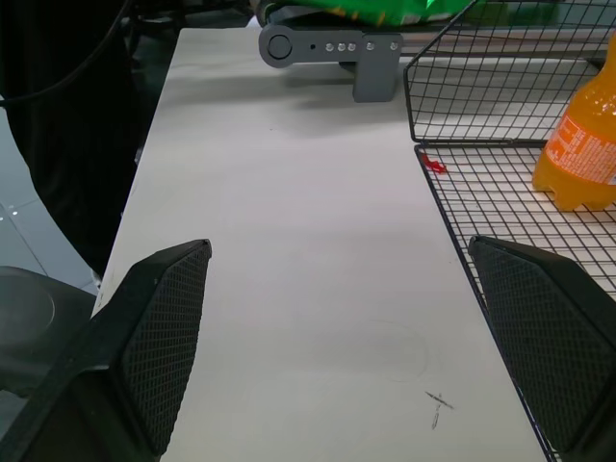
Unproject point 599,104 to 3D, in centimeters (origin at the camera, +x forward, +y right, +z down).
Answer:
(24.3, 19.1, -8.0)

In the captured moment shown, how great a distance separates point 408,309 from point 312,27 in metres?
0.274

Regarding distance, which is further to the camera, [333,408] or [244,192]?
[244,192]

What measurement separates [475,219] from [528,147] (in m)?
0.129

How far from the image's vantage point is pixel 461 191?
12.01 inches

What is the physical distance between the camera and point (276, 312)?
225mm

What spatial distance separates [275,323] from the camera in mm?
219

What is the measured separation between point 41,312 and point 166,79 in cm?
28.0

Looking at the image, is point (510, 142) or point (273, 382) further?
point (510, 142)

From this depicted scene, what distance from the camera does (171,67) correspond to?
46.2cm

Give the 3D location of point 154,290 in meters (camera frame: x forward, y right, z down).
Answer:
(0.069, -0.027, 0.011)

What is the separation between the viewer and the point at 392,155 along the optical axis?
339 millimetres

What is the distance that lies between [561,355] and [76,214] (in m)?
0.802

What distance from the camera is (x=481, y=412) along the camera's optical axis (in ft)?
0.611

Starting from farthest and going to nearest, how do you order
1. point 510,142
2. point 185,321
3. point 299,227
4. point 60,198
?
point 60,198 → point 510,142 → point 299,227 → point 185,321

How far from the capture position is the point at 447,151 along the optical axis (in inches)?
13.64

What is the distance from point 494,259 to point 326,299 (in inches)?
5.87

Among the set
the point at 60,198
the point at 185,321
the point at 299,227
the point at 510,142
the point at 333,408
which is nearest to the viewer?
the point at 185,321

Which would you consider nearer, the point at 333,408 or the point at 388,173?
the point at 333,408

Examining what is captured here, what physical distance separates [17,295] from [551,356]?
36.6 cm

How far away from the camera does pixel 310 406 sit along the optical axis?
18.7 centimetres

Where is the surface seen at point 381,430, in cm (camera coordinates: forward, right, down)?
(18.0, 3.8, 9.6)

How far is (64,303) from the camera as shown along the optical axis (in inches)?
12.87
